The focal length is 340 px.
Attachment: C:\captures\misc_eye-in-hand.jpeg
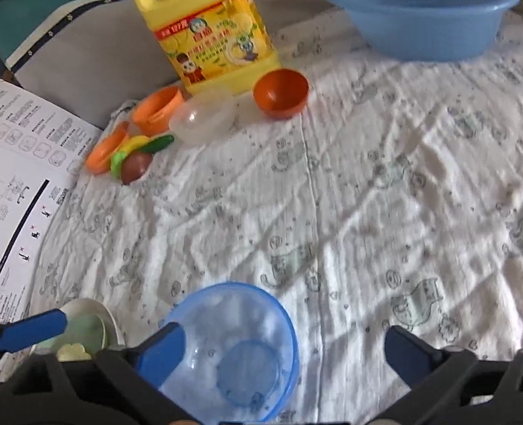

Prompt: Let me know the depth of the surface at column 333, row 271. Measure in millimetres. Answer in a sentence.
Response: It's 249 millimetres away.

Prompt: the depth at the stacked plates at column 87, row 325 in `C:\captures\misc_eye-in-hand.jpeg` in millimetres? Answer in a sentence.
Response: The depth is 307 millimetres.

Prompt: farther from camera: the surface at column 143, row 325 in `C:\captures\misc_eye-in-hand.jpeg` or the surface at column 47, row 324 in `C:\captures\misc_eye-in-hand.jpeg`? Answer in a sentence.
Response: That would be the surface at column 143, row 325 in `C:\captures\misc_eye-in-hand.jpeg`.

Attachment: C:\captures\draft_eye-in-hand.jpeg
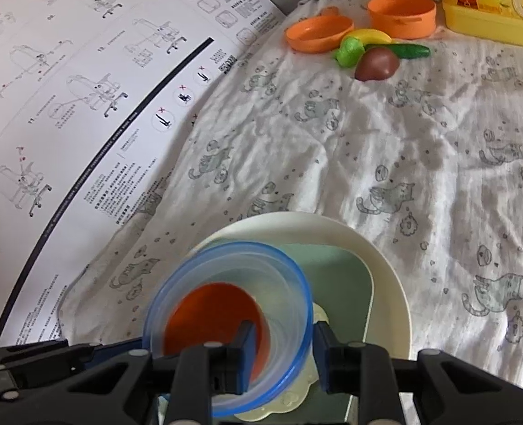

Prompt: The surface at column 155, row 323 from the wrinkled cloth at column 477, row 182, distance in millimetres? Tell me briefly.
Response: Somewhere around 248 millimetres.

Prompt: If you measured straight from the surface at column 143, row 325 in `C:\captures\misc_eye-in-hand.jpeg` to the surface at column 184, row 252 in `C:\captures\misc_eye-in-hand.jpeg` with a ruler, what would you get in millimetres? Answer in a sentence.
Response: I'd say 82 millimetres.

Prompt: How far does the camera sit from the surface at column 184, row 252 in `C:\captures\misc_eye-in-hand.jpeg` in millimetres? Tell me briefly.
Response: Close to 329 millimetres.

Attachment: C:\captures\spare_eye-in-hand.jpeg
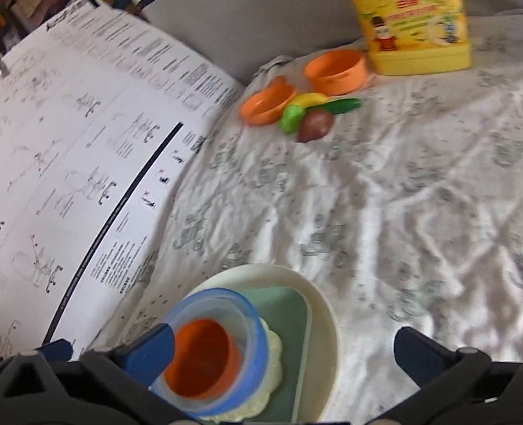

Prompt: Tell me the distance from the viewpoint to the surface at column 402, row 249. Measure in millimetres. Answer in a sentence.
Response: It's about 268 millimetres away.

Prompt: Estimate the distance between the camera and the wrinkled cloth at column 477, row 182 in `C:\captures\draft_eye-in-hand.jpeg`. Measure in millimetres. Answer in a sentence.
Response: It's about 227 millimetres away.

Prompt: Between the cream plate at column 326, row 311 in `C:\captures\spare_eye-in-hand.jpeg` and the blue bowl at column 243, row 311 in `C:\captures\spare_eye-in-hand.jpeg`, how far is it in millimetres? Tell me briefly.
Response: Close to 62 millimetres.

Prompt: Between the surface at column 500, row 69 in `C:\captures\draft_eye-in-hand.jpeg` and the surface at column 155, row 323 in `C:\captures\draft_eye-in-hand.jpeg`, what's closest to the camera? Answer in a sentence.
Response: It's the surface at column 155, row 323 in `C:\captures\draft_eye-in-hand.jpeg`.

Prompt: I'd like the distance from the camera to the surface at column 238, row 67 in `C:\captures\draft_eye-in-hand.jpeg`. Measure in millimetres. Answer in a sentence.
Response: The depth is 474 millimetres.

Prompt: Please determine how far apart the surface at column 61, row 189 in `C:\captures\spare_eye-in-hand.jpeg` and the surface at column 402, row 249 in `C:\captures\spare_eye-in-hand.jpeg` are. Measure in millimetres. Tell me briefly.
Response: Around 475 millimetres.

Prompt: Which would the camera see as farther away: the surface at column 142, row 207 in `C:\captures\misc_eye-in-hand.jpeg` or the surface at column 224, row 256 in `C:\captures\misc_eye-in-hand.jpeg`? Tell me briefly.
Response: the surface at column 142, row 207 in `C:\captures\misc_eye-in-hand.jpeg`

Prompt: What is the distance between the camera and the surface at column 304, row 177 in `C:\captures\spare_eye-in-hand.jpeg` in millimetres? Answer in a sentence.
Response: I'd estimate 384 millimetres.

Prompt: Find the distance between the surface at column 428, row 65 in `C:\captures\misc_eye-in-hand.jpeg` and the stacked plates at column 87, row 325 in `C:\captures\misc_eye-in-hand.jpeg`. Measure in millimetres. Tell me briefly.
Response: About 495 millimetres.

